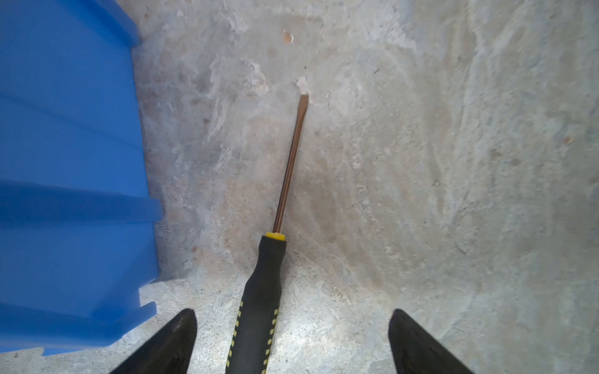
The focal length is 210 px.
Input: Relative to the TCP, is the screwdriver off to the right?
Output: No.
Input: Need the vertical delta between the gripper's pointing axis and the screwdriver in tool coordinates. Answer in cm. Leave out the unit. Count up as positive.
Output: -4.8
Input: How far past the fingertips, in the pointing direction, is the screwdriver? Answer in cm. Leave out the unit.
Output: 0.7
